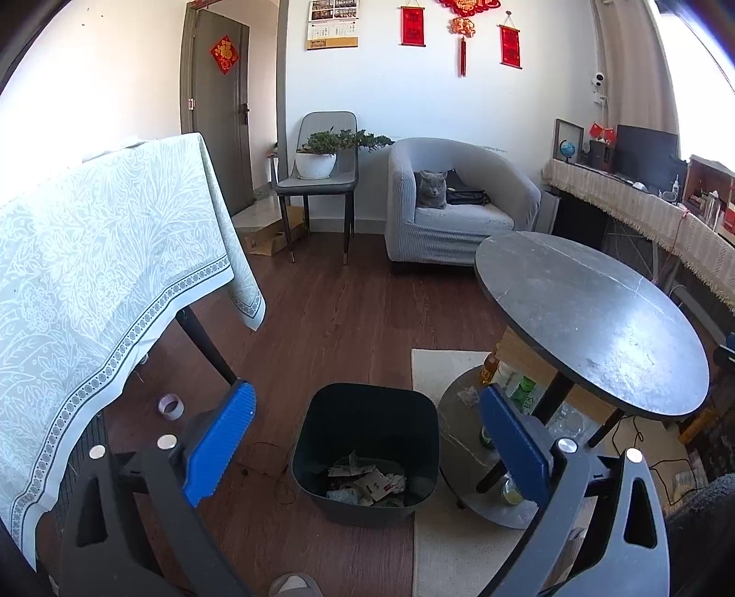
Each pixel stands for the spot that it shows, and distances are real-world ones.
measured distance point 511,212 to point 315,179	100.5 centimeters
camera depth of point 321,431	51.4 centimeters
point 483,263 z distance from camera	38.2 centimeters
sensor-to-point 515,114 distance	130.3 centimeters
